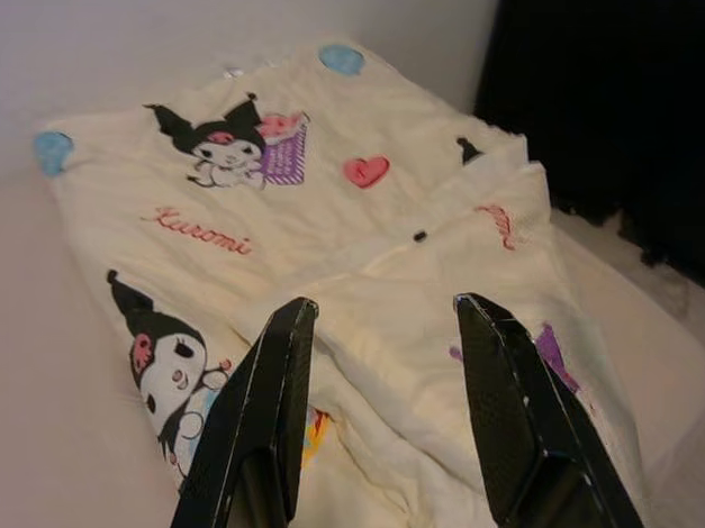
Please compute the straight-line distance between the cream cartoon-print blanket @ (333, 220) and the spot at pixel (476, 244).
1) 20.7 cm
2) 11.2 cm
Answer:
1) 20.7 cm
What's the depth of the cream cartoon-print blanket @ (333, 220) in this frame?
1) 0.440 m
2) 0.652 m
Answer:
2) 0.652 m
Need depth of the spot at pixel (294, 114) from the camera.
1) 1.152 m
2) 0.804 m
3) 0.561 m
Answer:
2) 0.804 m
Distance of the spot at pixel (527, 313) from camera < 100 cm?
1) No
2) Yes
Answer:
2) Yes
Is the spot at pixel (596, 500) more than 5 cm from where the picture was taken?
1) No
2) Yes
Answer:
2) Yes
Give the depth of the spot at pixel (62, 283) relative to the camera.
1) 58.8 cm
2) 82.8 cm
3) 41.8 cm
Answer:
1) 58.8 cm
